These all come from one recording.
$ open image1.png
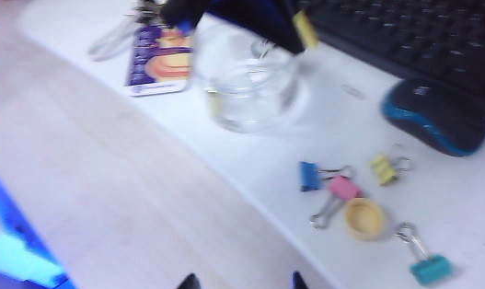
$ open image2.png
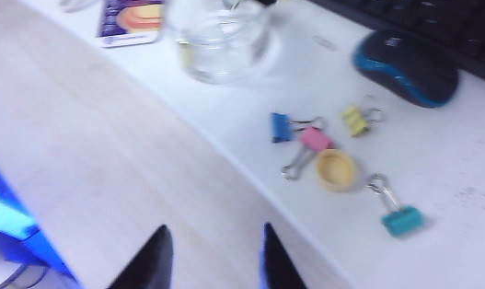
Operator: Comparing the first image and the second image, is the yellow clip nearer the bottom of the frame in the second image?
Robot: No
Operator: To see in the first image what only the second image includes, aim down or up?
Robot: Down
